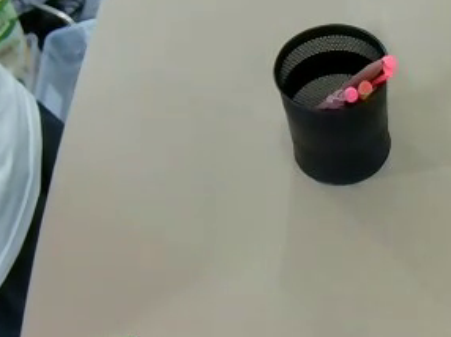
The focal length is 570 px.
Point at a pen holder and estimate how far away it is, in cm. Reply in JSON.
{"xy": [342, 145], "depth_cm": 41.9}
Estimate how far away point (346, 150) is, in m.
0.424
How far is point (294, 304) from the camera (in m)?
0.417
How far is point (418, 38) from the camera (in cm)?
53.0
